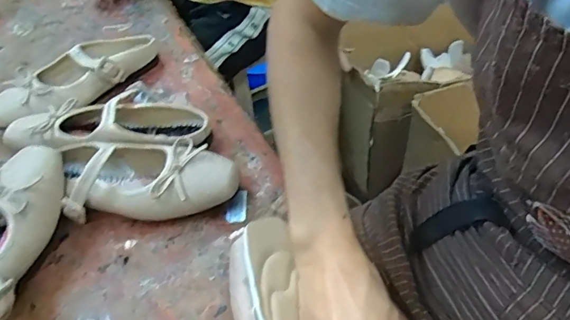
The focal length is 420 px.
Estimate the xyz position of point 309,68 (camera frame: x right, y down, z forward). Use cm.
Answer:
(2.1, -7.8, 36.3)

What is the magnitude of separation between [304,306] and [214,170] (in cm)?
17.3

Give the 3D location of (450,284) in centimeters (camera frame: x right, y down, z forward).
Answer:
(14.5, 11.0, 37.2)

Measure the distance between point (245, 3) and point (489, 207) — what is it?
0.684m

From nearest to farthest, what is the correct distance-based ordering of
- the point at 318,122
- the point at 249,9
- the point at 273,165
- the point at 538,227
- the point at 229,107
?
the point at 538,227, the point at 318,122, the point at 273,165, the point at 229,107, the point at 249,9

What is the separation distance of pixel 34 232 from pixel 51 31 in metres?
0.494

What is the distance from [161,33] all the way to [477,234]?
575 mm

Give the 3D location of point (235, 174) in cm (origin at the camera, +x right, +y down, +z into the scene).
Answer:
(-5.1, 1.5, 43.7)

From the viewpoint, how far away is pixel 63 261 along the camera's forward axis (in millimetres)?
419

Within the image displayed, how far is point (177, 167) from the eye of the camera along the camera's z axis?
43.3 cm

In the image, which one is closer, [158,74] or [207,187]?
[207,187]

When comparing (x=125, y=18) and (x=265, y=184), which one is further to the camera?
(x=125, y=18)

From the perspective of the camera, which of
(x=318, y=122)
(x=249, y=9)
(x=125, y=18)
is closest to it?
(x=318, y=122)

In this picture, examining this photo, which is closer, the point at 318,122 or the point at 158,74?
the point at 318,122

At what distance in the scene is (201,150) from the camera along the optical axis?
0.444 metres

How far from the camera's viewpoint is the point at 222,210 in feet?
1.456

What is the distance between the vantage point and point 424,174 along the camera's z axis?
502mm

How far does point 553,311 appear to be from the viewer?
0.300m

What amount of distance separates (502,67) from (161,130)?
0.413 metres

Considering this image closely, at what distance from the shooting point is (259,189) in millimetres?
459

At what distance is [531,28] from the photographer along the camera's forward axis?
7.04 inches

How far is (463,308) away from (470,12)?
0.237 metres

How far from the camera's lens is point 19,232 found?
378mm
